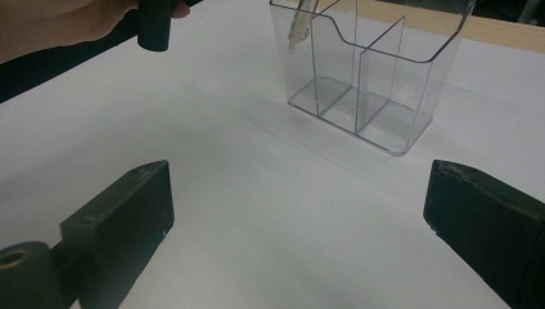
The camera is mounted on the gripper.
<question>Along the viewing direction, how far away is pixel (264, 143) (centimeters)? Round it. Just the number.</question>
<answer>26</answer>
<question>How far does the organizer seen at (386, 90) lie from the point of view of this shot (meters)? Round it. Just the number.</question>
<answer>0.19</answer>
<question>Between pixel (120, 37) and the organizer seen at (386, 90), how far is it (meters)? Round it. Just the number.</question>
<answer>0.48</answer>
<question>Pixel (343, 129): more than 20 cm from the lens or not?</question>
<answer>yes</answer>
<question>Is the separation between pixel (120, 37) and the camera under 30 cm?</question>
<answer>no</answer>
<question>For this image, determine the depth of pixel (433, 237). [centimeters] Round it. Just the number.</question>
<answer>18</answer>
